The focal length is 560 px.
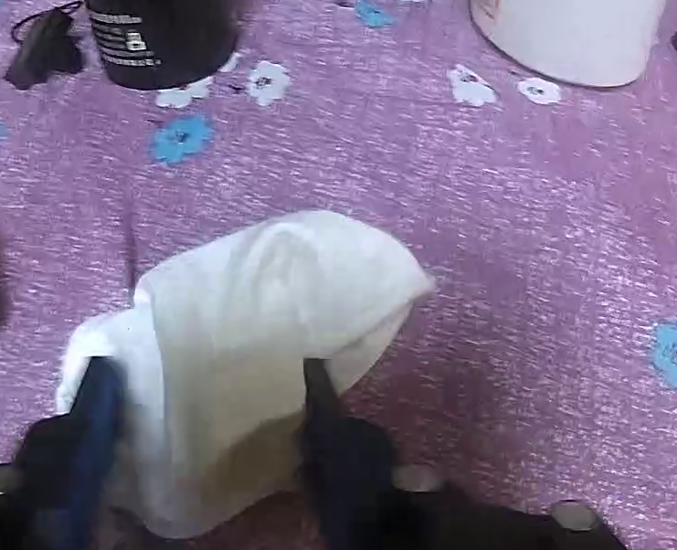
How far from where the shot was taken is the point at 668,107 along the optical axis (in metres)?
0.20

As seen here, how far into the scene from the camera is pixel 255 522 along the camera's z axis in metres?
0.11

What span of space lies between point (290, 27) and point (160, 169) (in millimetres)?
89

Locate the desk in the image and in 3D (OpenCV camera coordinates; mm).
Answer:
[507,222], at (52, -15, 164)

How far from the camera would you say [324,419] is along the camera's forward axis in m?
0.10

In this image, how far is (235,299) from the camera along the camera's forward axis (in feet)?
0.41

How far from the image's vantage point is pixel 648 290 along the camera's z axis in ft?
0.50

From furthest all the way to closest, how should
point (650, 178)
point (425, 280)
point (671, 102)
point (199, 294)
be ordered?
1. point (671, 102)
2. point (650, 178)
3. point (425, 280)
4. point (199, 294)

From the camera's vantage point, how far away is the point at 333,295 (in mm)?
132

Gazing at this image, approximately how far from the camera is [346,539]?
7.8 centimetres

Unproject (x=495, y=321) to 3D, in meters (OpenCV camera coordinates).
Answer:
(0.042, 0.012, 0.145)

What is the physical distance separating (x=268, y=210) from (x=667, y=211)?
0.446 feet

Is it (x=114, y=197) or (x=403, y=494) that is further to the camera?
(x=114, y=197)

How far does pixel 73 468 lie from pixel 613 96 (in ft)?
0.73

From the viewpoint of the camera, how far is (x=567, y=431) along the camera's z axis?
0.13 meters

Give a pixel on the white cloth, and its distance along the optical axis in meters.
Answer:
(260, 332), 0.123 meters

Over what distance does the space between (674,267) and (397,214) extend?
9.3 centimetres

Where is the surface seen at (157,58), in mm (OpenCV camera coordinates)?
(-63, -78, 185)

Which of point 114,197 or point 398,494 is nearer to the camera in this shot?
point 398,494
